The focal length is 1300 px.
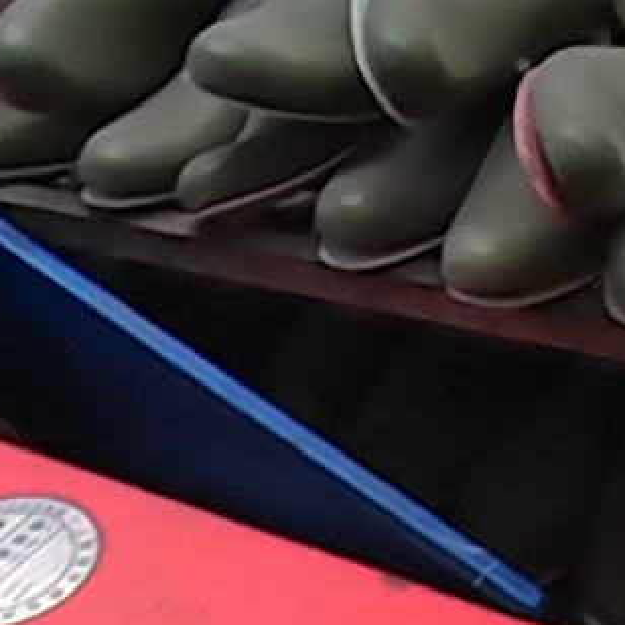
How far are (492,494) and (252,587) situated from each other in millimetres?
376

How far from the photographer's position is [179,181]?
0.837 metres

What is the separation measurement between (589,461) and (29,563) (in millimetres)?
423

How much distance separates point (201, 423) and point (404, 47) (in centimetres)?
28.4

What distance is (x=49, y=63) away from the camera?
843 mm

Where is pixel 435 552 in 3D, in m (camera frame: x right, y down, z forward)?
(0.076, 0.149, 0.797)

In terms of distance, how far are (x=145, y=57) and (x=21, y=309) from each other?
0.599 feet

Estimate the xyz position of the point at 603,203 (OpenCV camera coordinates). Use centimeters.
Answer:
(15.5, -5.8, 68.4)

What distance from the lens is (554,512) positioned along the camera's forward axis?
961 mm

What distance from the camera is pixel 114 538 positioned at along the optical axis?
69.1cm

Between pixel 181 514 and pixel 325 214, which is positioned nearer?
pixel 181 514

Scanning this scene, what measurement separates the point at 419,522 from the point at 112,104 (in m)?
0.333

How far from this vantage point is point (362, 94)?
717mm

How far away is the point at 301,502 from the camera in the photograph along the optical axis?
33.30 inches

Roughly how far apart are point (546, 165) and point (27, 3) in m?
0.376

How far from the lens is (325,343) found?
0.983 meters

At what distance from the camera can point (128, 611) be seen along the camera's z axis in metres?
0.651

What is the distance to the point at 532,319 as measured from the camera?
0.735 meters

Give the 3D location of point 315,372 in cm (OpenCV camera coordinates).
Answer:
(0.3, 4.6, 100.4)

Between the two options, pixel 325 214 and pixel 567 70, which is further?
pixel 325 214
